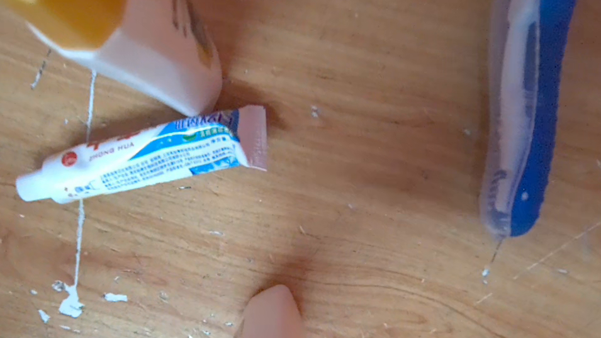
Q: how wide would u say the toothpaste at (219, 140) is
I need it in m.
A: 0.019 meters
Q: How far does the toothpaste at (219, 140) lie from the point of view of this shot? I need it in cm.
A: 15.4 centimeters
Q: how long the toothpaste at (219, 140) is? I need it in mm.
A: 100 millimeters
